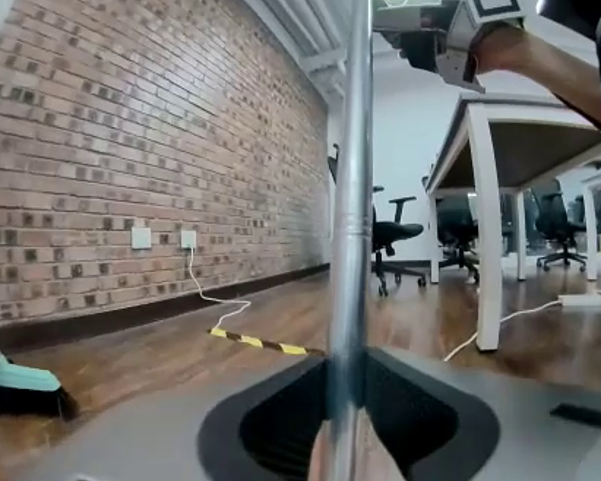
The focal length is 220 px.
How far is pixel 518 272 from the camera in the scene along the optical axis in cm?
111.6

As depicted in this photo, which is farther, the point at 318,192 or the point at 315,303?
the point at 318,192

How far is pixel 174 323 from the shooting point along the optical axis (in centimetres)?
86.1

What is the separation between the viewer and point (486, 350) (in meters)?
0.443

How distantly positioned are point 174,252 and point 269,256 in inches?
29.96

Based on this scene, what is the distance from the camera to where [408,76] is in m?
2.190

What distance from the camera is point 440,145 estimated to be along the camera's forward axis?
81.48 inches

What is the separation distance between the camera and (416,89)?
7.096ft

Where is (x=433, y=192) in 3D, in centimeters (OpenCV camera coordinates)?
(93.5, -35.2, 137.8)

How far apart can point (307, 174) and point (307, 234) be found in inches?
24.72

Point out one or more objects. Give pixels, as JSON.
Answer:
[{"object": "pole", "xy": [357, 167]}]

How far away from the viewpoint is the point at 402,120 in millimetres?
2252

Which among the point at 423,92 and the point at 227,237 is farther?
the point at 423,92

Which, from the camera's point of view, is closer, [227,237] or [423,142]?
[227,237]

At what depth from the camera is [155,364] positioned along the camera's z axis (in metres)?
0.520

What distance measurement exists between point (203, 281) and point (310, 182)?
1574 mm

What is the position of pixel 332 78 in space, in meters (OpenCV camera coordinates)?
(0.324, -1.869, 2.193)

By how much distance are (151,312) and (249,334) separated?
48.6 cm
